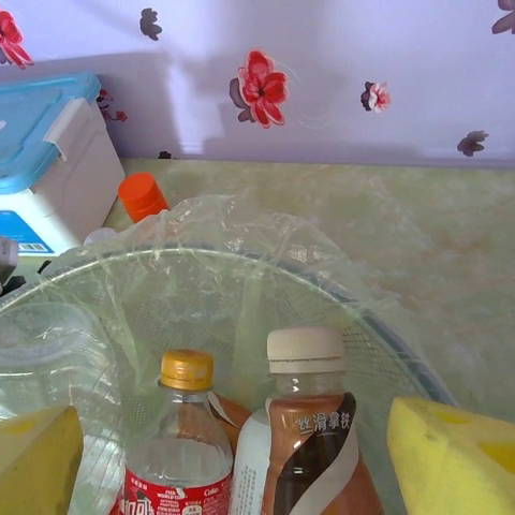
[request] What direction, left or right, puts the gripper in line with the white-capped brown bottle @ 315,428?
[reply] right
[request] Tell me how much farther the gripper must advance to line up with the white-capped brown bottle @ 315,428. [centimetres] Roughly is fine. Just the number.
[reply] 5
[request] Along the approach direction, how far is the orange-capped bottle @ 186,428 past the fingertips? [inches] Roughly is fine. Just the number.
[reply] 4
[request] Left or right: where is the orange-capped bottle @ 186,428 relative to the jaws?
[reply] left
